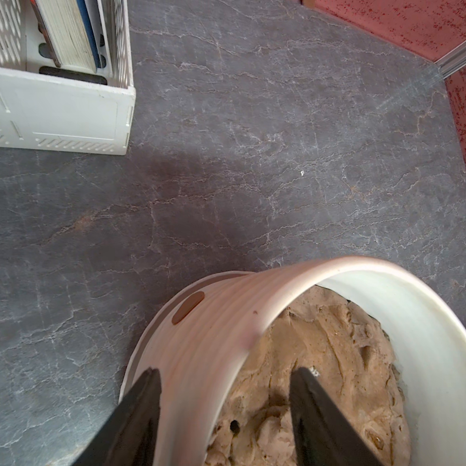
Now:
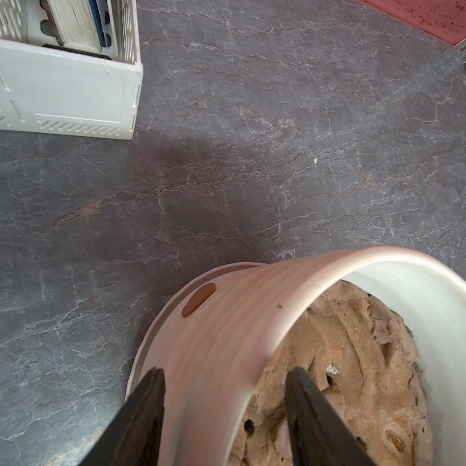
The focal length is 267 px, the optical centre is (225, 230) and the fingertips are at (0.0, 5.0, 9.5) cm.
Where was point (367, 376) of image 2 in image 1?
[346, 377]
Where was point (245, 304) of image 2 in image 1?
[227, 311]
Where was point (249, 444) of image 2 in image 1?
[234, 443]
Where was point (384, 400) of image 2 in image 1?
[363, 400]
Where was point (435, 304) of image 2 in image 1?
[406, 309]
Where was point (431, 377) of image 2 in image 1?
[407, 378]
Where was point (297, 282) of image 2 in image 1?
[273, 290]
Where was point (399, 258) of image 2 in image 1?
[366, 267]
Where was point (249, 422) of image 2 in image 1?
[235, 423]
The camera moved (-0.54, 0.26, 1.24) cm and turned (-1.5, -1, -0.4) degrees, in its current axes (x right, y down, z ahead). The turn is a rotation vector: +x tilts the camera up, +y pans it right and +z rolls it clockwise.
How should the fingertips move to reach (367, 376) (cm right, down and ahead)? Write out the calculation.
Match in image 1: (346, 377)
Lens distortion: small
Without the rotation = (346, 377) rotated by (1.5, 1, 0.4) degrees = (349, 370)
Disparity in x = 349 - 367 = -18 px
Pixels from centre = 349 - 225 = 124 px
Depth = (focal length * move right - pixels from centre * move ahead) / disparity = (267 * (-0.54) - 124 * 1.24) / (-18) = (-144.18 - 153.76) / (-18) = -297.94 / (-18) = 16.6 cm
Right of the camera ~ 8.8 cm
Down from the camera ~ 8.5 cm
From the fingertips = (right, down, depth) - fingertips = (8.8, 8.5, 16.6) - (0.0, 5.0, 9.5) = (8.8, 3.5, 7.1) cm
Is that point where the fingertips would close? no
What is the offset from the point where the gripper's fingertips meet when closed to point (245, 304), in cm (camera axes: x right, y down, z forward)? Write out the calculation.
Match in image 1: (227, 311)
Lens distortion: small
Without the rotation = (227, 311) rotated by (1.5, 1, 0.4) degrees = (231, 303)
Disparity in x = 231 - 245 = -14 px
Pixels from centre = 231 - 225 = 6 px
Depth = (focal length * move right - pixels from centre * move ahead) / disparity = (267 * (-0.54) - 6 * 1.24) / (-14) = (-144.18 - 7.44) / (-14) = -151.62 / (-14) = 10.8 cm
Right of the camera ~ 0.8 cm
Down from the camera ~ 2.8 cm
From the fingertips = (right, down, depth) - fingertips = (0.8, 2.8, 10.8) - (0.0, 5.0, 9.5) = (0.8, -2.2, 1.3) cm
Is that point where the fingertips would close? no
